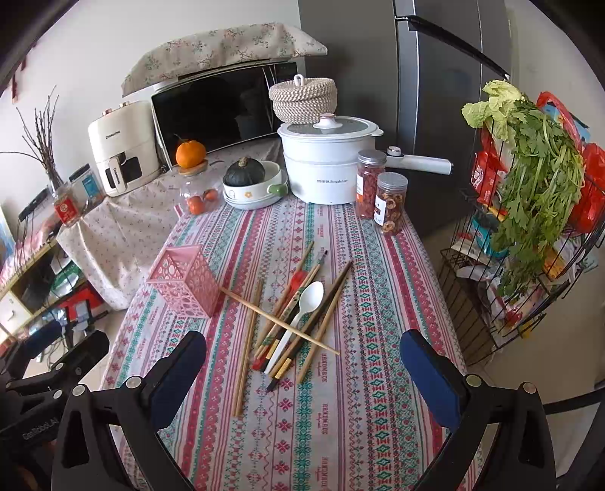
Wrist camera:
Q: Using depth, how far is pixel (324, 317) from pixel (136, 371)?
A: Straight line: 32.5 centimetres.
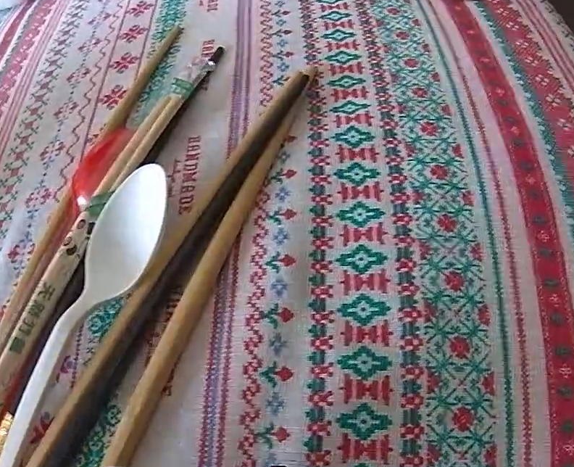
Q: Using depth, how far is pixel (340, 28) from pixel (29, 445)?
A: Straight line: 23.5 centimetres.
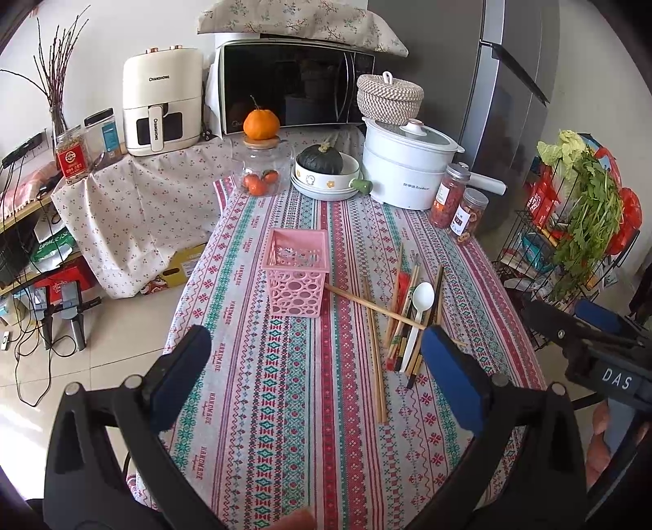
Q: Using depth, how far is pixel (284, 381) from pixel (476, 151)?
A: Straight line: 74.4 centimetres.
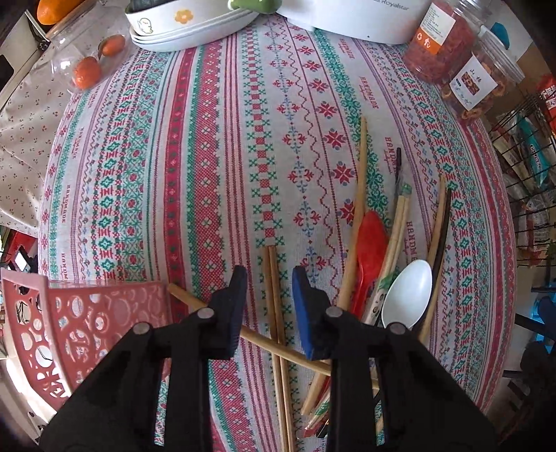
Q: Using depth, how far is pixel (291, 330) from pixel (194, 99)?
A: Straight line: 19.6 centimetres.
